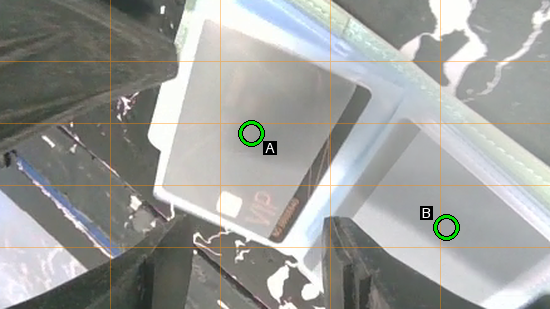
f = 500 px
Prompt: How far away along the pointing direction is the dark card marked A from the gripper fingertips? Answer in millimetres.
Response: 37

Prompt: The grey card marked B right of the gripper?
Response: Yes.

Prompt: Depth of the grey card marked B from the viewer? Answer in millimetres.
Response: 146

